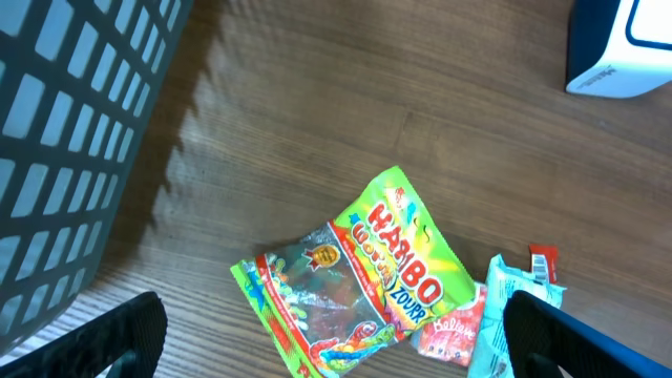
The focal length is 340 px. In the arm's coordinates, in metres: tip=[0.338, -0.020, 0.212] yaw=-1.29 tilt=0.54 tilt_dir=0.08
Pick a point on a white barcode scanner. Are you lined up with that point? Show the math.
White barcode scanner: at (620, 48)
Going straight down, the gripper lands at: (307, 245)
Gap right in the image ≈ 0.273 m
Gap up in the image ≈ 0.178 m
Image right, in the arm's axes = (cos(yaw), sin(yaw)) = (cos(-1.29), sin(-1.29)) = (0.277, -0.961)
Image up, in the arm's axes = (-sin(yaw), cos(yaw)) = (0.961, 0.277)
Move = gap right × image right + gap up × image up = 0.273 × (0.277, -0.961) + 0.178 × (0.961, 0.277) = (0.247, -0.213) m
Goal = tip + move = (0.338, -0.020) + (0.247, -0.213) = (0.585, -0.233) m
Length of the move = √(0.247² + (-0.213)²) = 0.326 m
Lined up (within 0.02 m)? 0.326 ≥ 0.02, so no
